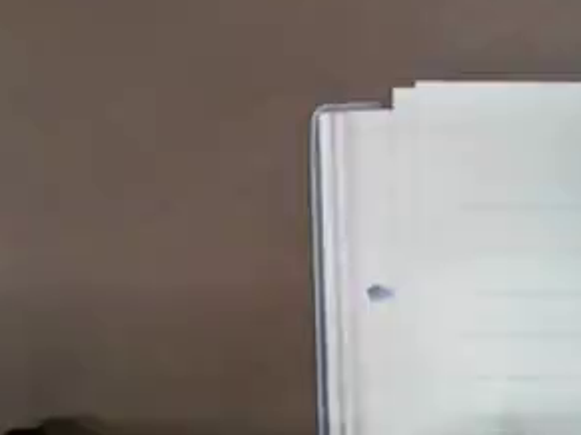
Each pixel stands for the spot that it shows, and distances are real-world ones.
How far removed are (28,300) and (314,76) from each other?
70 millimetres

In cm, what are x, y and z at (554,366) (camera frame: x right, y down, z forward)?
(4.8, 2.7, 14.1)

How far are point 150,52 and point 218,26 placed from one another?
1.4 centimetres

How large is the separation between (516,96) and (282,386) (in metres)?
0.070

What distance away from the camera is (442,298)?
0.468 ft

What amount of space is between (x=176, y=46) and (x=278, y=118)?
24mm

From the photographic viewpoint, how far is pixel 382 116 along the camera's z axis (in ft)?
0.469

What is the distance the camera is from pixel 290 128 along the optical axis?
0.485ft

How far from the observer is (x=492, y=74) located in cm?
14.5

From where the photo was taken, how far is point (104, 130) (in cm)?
15.0

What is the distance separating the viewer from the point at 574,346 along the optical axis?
0.462 feet

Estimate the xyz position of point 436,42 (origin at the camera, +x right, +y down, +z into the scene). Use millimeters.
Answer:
(28, -33, 146)

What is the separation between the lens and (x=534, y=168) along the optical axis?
14.0 cm

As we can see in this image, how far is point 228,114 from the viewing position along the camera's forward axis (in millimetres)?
149

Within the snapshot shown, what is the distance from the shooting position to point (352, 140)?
0.472 feet

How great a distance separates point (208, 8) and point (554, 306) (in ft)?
0.281

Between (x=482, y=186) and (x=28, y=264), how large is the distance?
0.287 ft

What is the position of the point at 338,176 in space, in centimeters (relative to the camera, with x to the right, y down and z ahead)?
(0.9, -0.8, 14.5)
